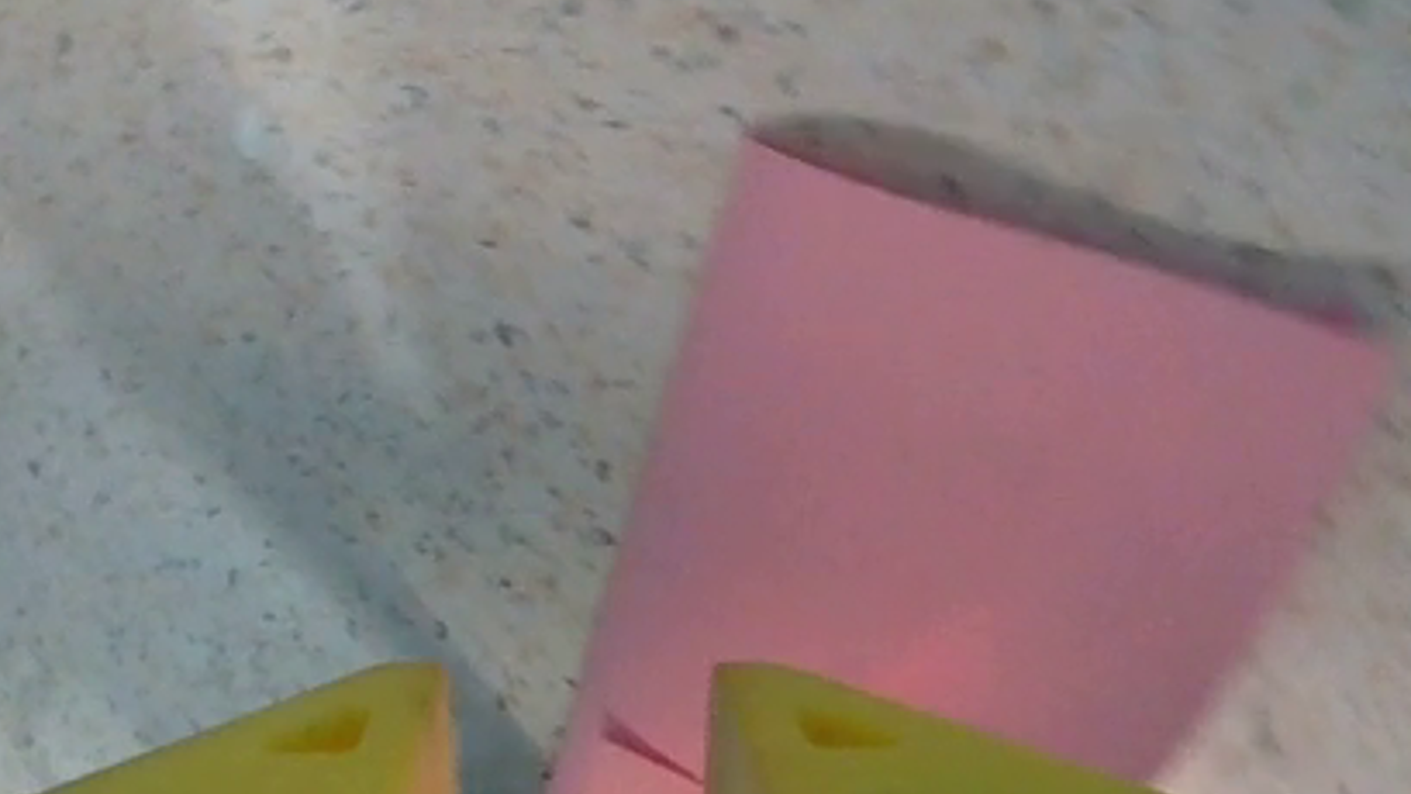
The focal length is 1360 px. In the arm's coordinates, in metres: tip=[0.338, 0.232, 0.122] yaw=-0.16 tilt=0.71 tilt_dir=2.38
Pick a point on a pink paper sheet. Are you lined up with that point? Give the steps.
Pink paper sheet: at (991, 474)
Going straight down, the gripper lands at: (1050, 422)
Error right in the image ≈ -0.009 m
Error up in the image ≈ -0.009 m
Image right, in the arm's axes = (cos(yaw), sin(yaw)) = (cos(-0.16), sin(-0.16)) = (0.987, -0.159)
Image up, in the arm's axes = (-sin(yaw), cos(yaw)) = (0.159, 0.987)
Move = error right × image right + error up × image up = -0.009 × (0.987, -0.159) + (-0.009) × (0.159, 0.987) = (-0.010, -0.007) m
Goal = tip + move = (0.338, 0.232) + (-0.010, -0.007) = (0.328, 0.225) m
Distance to move = √((-0.010)² + (-0.007)²) = 0.012 m
Lined up (within 0.02 m)? 0.012 < 0.02, so yes
